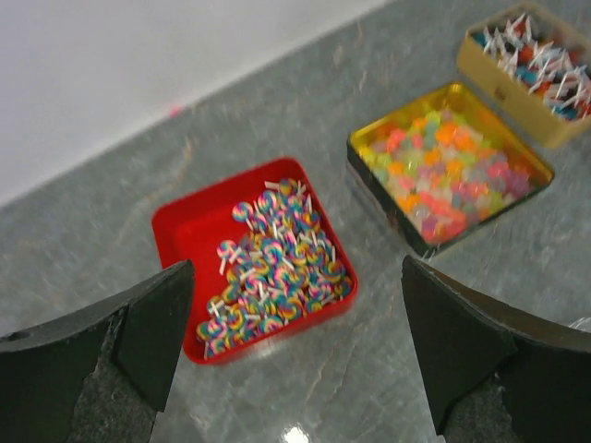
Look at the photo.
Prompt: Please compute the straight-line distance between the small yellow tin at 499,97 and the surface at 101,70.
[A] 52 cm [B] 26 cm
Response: A

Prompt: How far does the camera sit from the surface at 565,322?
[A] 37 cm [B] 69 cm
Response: A

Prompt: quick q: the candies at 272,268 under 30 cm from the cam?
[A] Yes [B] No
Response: B

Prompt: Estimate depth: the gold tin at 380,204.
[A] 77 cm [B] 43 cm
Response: B

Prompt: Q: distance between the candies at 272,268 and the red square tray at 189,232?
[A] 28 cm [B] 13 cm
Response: B

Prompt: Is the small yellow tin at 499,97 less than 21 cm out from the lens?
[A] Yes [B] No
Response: B

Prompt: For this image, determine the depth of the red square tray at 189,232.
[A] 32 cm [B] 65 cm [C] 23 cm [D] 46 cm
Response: D

